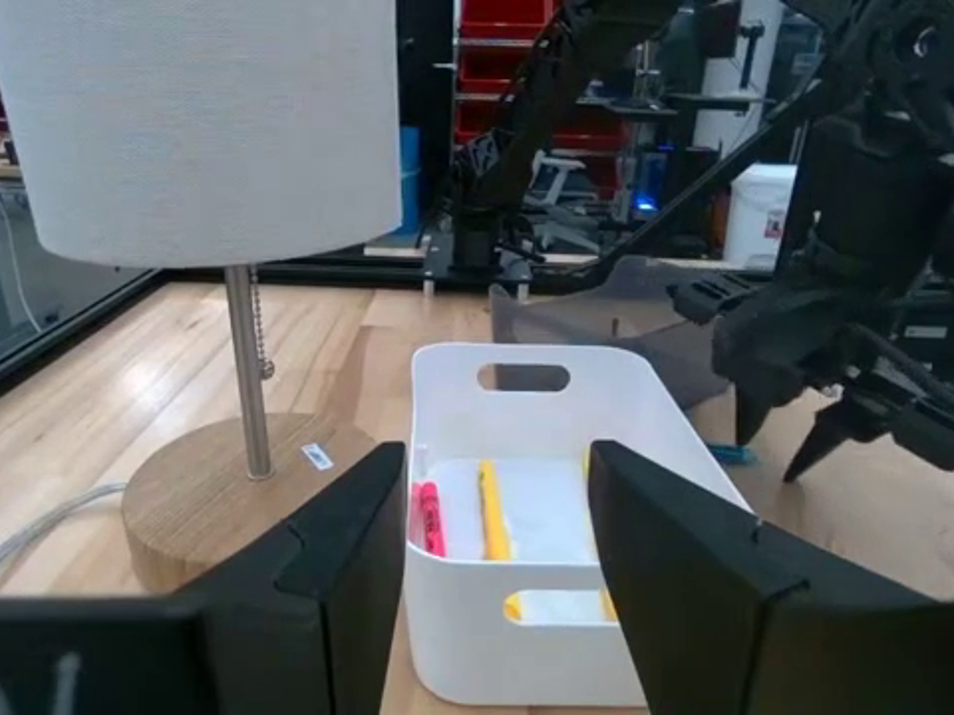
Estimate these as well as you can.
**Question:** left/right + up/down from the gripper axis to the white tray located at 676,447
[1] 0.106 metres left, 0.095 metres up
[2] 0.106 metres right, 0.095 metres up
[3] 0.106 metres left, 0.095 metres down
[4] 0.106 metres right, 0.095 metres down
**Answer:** 4

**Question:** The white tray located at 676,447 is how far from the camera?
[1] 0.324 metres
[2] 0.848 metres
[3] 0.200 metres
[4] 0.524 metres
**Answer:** 1

